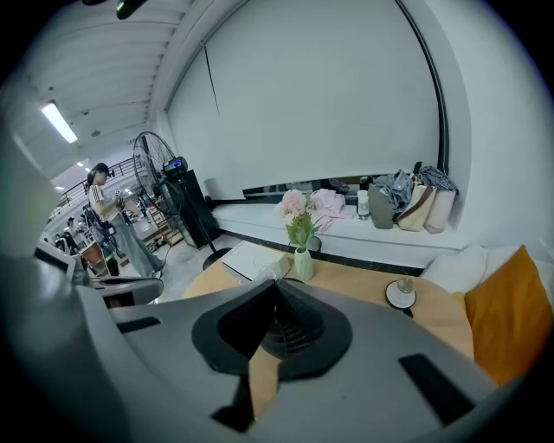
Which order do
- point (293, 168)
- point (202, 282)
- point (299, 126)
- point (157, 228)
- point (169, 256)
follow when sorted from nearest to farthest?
1. point (202, 282)
2. point (299, 126)
3. point (293, 168)
4. point (169, 256)
5. point (157, 228)

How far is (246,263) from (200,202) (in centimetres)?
160.3

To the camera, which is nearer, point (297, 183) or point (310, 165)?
point (310, 165)

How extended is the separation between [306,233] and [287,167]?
0.83 metres

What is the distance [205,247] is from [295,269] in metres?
1.68

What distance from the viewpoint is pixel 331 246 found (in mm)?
902

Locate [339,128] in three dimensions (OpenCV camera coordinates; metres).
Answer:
(0.388, -0.584, 0.688)

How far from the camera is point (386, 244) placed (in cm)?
65.9

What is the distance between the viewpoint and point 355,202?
37.43 inches

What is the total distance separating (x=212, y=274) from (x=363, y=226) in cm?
87.7

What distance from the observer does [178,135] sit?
1773 mm

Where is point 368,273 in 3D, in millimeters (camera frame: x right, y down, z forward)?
(300, 179, 371)

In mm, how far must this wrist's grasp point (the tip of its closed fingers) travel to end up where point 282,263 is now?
354

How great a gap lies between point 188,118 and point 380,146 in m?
2.34

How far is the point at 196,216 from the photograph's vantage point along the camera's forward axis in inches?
44.51

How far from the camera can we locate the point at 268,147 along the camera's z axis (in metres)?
1.02

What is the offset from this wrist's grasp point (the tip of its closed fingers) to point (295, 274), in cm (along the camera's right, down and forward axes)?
(6.9, 14.6, 34.9)

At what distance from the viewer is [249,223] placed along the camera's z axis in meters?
1.40

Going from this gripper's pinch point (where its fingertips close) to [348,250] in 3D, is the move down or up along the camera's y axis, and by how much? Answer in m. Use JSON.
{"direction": "down", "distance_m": 0.157}

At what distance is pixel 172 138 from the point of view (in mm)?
1966

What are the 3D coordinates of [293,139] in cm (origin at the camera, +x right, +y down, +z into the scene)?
(11.3, -59.8, 87.8)

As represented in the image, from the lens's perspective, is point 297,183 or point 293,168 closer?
point 293,168

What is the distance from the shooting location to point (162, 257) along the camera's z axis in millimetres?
1798

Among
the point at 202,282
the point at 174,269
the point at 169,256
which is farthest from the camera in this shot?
the point at 169,256

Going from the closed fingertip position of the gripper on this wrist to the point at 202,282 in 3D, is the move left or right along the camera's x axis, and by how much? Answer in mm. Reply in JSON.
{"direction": "left", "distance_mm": 343}

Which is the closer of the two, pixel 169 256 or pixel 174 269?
pixel 174 269

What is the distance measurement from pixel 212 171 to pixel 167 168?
0.83 metres
